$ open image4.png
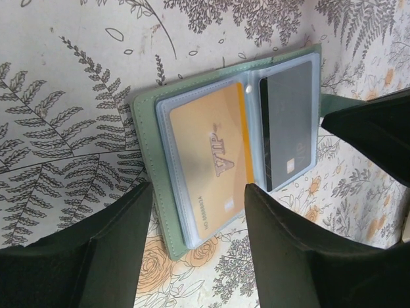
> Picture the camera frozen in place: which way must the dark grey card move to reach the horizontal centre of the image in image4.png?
left
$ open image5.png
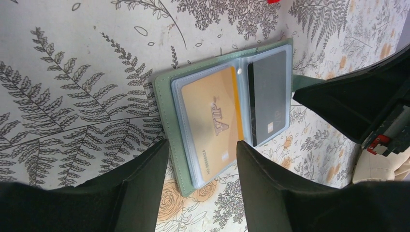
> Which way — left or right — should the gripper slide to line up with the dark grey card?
right
